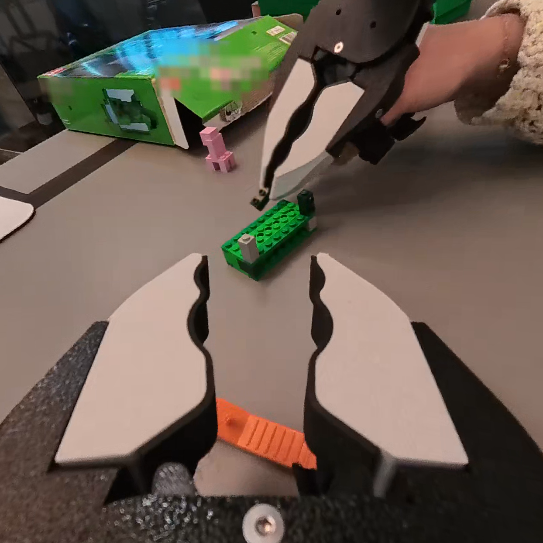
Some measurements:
The real-world distance between the plate located at (267, 237) and the point at (297, 367) is approximately 93 mm.
The depth gap between the point at (389, 266) and the farther point at (115, 92) is 190 mm.
The plate located at (267, 237) sits 239 mm from the camera.
The point at (383, 246) has a depth from the camera of 239 mm.
